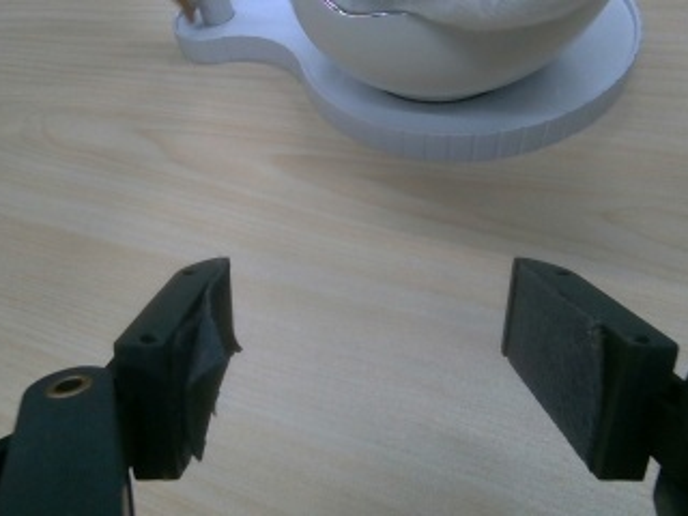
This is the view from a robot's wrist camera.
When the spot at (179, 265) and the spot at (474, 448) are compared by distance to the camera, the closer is the spot at (474, 448).
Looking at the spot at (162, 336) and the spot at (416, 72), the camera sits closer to the spot at (162, 336).
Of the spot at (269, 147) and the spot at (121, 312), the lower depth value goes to the spot at (121, 312).
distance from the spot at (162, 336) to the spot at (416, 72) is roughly 5.7 inches
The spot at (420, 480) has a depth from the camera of 5.6 inches.
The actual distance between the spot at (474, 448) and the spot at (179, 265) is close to 5.3 inches.
